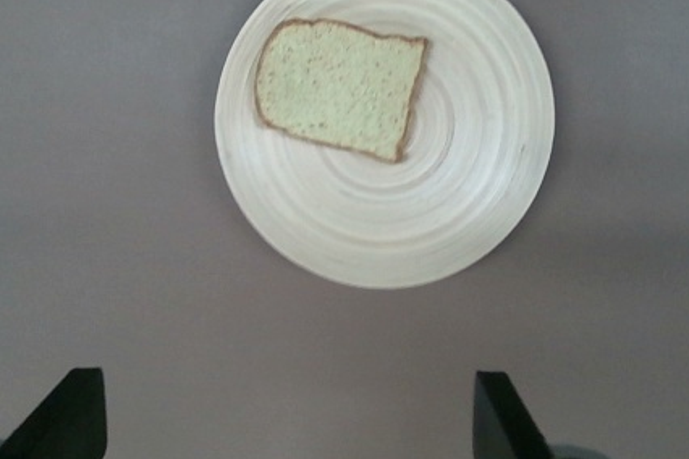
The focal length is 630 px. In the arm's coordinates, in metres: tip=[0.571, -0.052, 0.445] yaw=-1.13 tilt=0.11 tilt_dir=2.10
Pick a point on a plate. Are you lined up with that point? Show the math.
Plate: at (364, 222)
Where the gripper would land: (371, 190)
Error right in the picture ~ -0.006 m
Error up in the picture ~ -0.030 m
Picture right, in the arm's axes = (cos(yaw), sin(yaw)) = (cos(-1.13), sin(-1.13)) = (0.427, -0.904)
Picture up, in the arm's axes = (-sin(yaw), cos(yaw)) = (0.904, 0.427)
Move = error right * picture right + error up * picture up = -0.006 * (0.427, -0.904) + (-0.030) * (0.904, 0.427) = (-0.030, -0.007) m
Target = tip + move = (0.571, -0.052) + (-0.030, -0.007) = (0.541, -0.059) m
Length of the move = sqrt((-0.030)**2 + (-0.007)**2) = 0.031 m
Lined up (within 0.02 m)? 0.031 >= 0.02, so no
